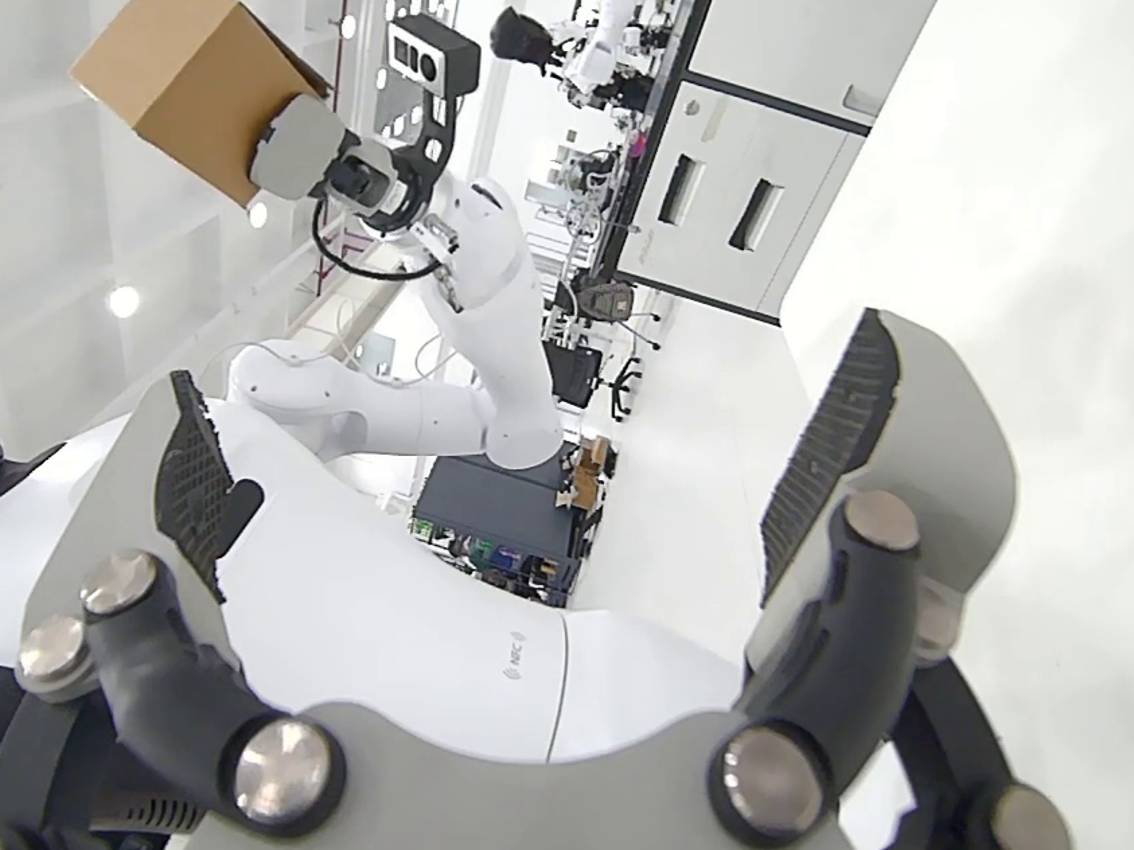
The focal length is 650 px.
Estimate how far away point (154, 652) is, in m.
0.07
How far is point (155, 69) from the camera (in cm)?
30.8
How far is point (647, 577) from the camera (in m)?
3.50
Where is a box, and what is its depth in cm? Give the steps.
Position in the image: (187, 65)
Opposite edges: (117, 15), (264, 125)
Size in the image = sqrt((264 - 117)**2 + (125 - 15)**2) = 184 px
Actual size ~ 9.1 cm
Depth = focal length * actual size / size in the image = 650 * 9.1 / 184 = 32.1 cm
